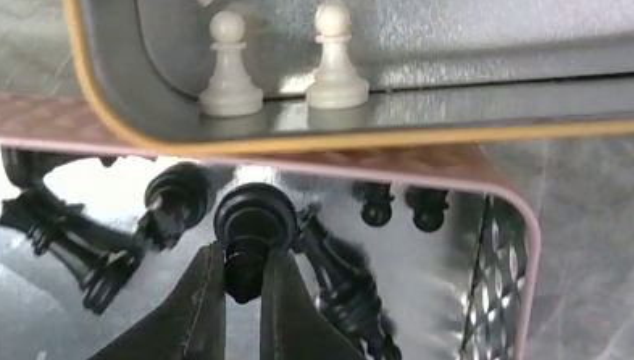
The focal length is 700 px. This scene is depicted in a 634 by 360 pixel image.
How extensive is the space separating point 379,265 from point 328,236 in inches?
0.74

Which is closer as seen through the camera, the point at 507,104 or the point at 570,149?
the point at 507,104

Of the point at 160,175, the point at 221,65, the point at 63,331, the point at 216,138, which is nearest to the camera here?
the point at 216,138

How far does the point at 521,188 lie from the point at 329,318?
0.06 m

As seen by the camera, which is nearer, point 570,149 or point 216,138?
point 216,138

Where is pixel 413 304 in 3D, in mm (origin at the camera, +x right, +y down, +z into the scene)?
(28, 36, 206)

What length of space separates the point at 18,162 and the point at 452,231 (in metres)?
0.12

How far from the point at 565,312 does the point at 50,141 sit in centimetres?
15.1

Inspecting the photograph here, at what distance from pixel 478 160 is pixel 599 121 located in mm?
31

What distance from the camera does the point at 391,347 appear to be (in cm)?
20.2

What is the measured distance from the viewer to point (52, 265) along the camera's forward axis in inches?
8.02

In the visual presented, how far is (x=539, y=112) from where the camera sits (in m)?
0.15

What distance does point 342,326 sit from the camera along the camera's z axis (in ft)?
0.64

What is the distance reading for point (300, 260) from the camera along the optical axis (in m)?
0.20

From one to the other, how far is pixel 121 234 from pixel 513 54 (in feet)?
0.39

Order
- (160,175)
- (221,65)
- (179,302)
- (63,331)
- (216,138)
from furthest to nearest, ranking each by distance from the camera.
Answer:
(63,331), (160,175), (221,65), (216,138), (179,302)

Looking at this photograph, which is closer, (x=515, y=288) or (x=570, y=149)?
(x=515, y=288)

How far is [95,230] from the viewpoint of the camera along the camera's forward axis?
19.8 centimetres

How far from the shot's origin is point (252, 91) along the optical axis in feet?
0.56

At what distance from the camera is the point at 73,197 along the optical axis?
19.7cm

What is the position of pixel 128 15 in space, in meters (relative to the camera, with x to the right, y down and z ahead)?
(-0.045, -0.039, 0.165)

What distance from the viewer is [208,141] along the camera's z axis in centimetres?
13.8

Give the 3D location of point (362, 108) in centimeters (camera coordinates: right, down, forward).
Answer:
(1.0, -1.7, 16.7)
